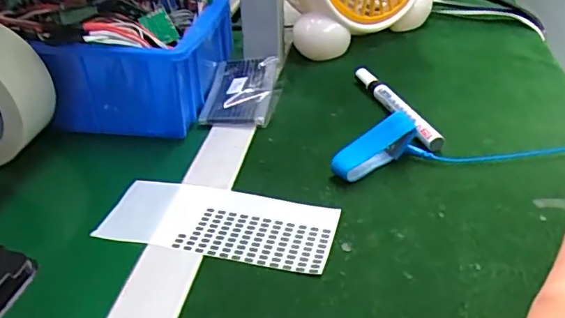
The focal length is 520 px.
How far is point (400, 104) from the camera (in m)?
0.470
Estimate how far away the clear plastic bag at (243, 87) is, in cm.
50.6
